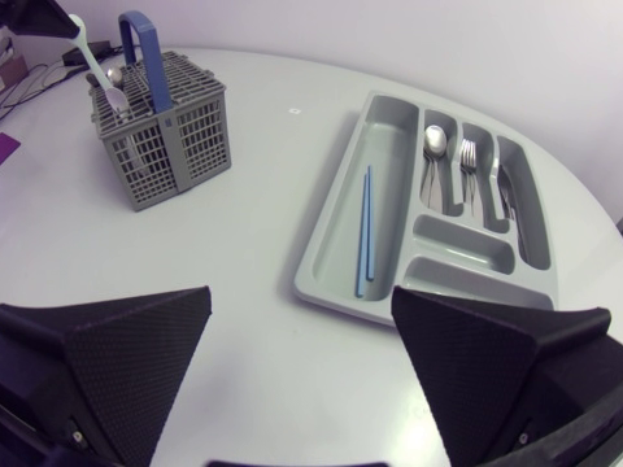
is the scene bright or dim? bright
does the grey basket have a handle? yes, a blue one
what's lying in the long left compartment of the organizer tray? two blue sticks, like chopsticks
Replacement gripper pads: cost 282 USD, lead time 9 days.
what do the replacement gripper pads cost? The replacement gripper pads cost 282 USD.
I'm trying to tell which is farther from the camera, the spoon near <434, 136> or pixel <174, 236>. The spoon near <434, 136>.
